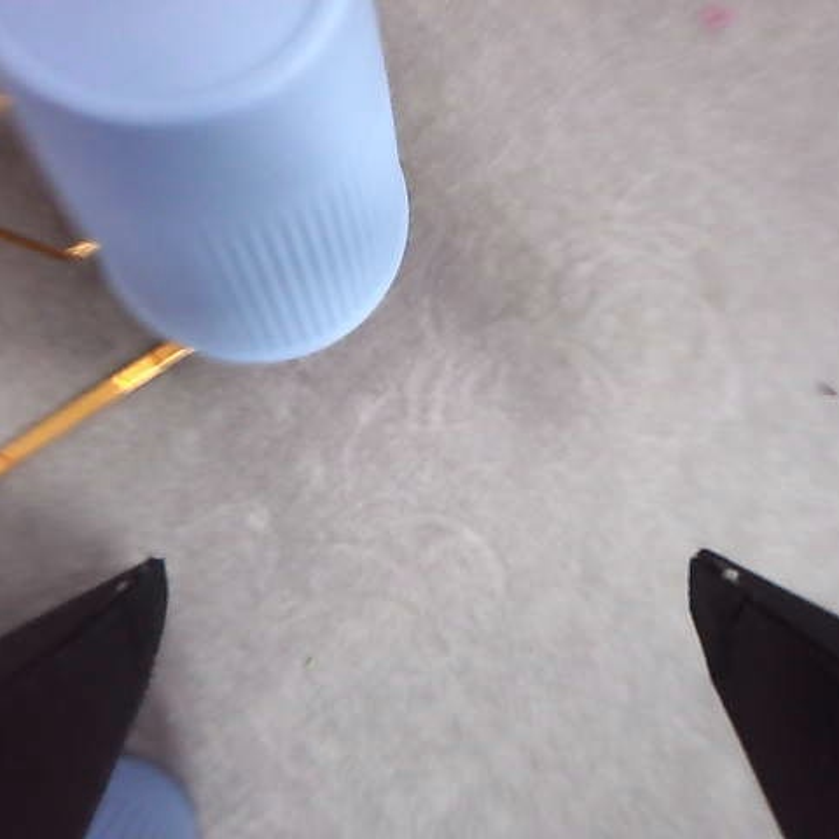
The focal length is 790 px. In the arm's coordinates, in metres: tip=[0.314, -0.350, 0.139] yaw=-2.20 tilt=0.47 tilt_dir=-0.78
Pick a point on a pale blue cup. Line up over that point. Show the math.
Pale blue cup: pixel (214, 135)
Going straight down, the gripper lands at: (402, 545)
Error right in the image: about -0.033 m
Error up in the image: about 0.066 m
Image right, in the arm's axes = (cos(yaw), sin(yaw)) = (cos(-2.20), sin(-2.20)) = (-0.589, -0.808)
Image up, in the arm's axes = (-sin(yaw), cos(yaw)) = (0.808, -0.589)
Move = error right * image right + error up * image up = -0.033 * (-0.589, -0.808) + 0.066 * (0.808, -0.589) = (0.073, -0.012) m
New position = tip + move = (0.314, -0.350) + (0.073, -0.012) = (0.387, -0.362) m
Distance to move = sqrt(0.073^2 + (-0.012)^2) = 0.074 m
Lined up before the move (within 0.02 m)? 0.074 >= 0.02, so no
